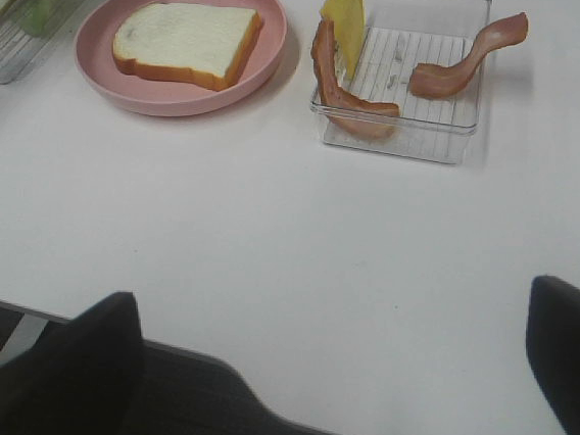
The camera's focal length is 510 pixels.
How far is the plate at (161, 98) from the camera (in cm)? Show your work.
Physical span ≈ 19.4 cm
Edge pixels: (78, 66), (286, 24)
Apparent span = √((286 - 78)² + (66 - 24)²) = 212 px
Distance from the camera = focal length × physical span / apparent span = 510 × 19.4 / 212 = 46.7 cm
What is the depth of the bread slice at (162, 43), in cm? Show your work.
Physical span ≈ 13.1 cm
Edge pixels: (114, 39), (250, 51)
Apparent span = √((250 - 114)² + (51 - 39)²) = 137 px
Distance from the camera = focal length × physical span / apparent span = 510 × 13.1 / 137 = 48.8 cm
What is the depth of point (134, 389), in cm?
11.4
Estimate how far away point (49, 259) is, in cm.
38.0
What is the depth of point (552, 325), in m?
0.108
